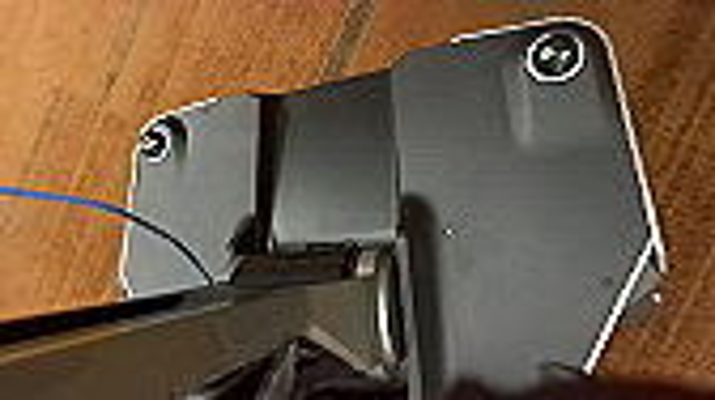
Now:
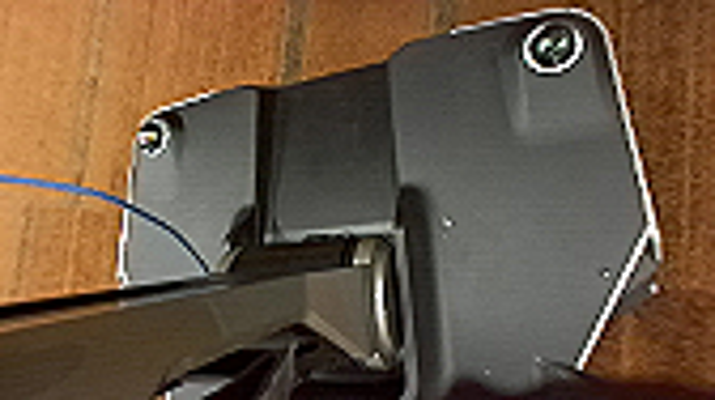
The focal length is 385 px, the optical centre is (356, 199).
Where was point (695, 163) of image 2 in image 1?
[709, 280]
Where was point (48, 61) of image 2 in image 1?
out of view
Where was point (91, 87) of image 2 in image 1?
out of view
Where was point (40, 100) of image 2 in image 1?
out of view
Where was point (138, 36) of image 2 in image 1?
out of view
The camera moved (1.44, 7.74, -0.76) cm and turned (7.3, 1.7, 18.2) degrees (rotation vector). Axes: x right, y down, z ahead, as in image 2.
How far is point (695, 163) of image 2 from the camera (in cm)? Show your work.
Match in image 1: (709, 280)
Lens distortion: small
Without the rotation = (709, 280) rotated by (-7.3, -1.7, -18.2) degrees = (709, 216)
Parallax in y = 216 - 163 = 53 px
Pixels from centre = 216 - 199 = 17 px
Depth = (focal length · move down - pixels from centre · move ahead) / parallax = (385 · 7.74 - 17 · (-0.76)) / 53 = (2979.9 - (-12.92)) / 53 = 2992.82 / 53 = 56.5 cm
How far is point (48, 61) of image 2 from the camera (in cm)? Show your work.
Match in image 1: out of view, so can't triangulate
Estimated depth ≈ 111.4 cm
